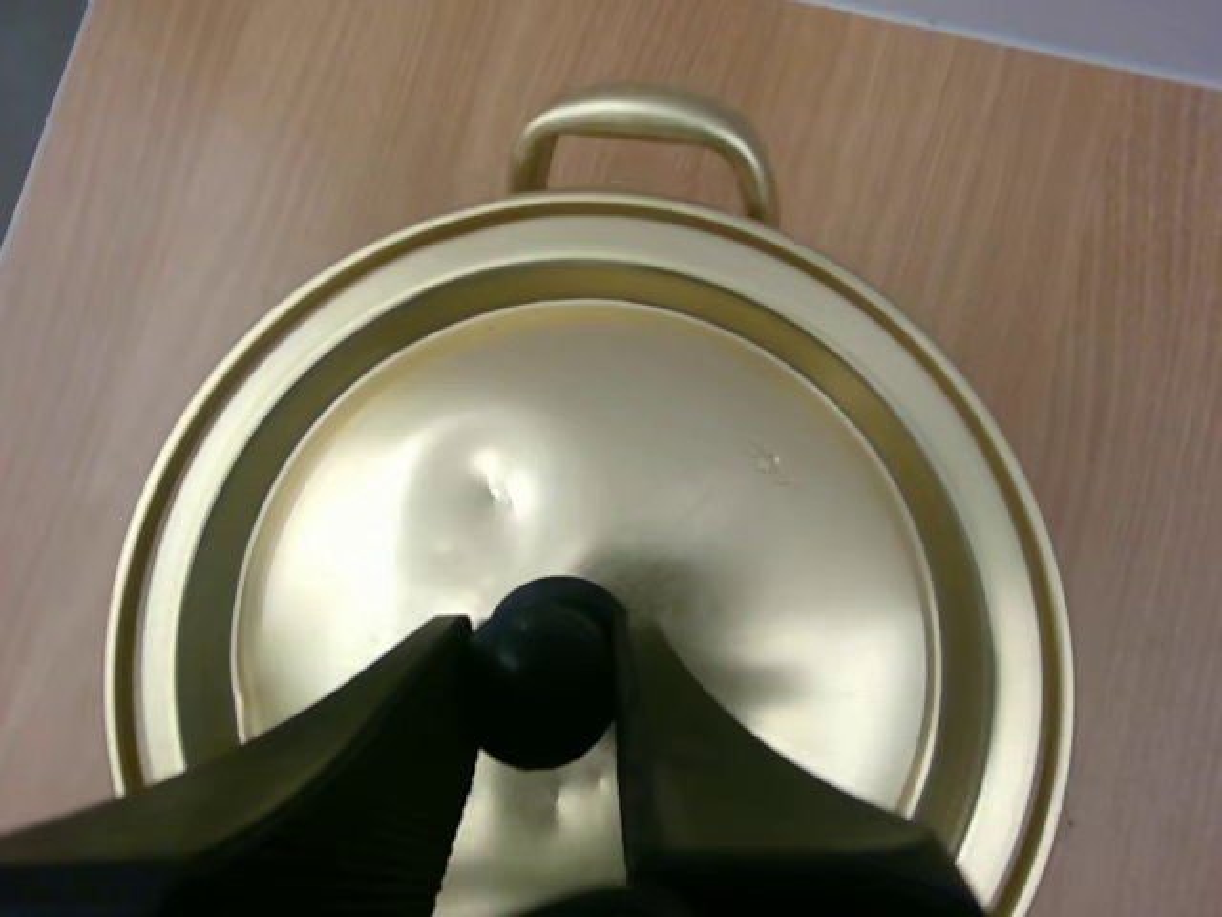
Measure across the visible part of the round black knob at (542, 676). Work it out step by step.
Real span ~ 3.1 cm
Edge pixels: (535, 768), (550, 577)
Span in the image = sqrt((550 - 535)**2 + (768 - 577)**2) = 192 px
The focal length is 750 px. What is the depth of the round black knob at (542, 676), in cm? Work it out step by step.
Depth = focal length * real span / span in the image = 750 * 3.1 / 192 = 12.1 cm
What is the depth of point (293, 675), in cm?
14.7
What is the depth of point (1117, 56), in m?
0.210
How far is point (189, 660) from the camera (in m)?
0.144
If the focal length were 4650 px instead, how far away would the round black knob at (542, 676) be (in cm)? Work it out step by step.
Depth = focal length * real span / span in the image = 4650 * 3.1 / 192 = 75.1 cm
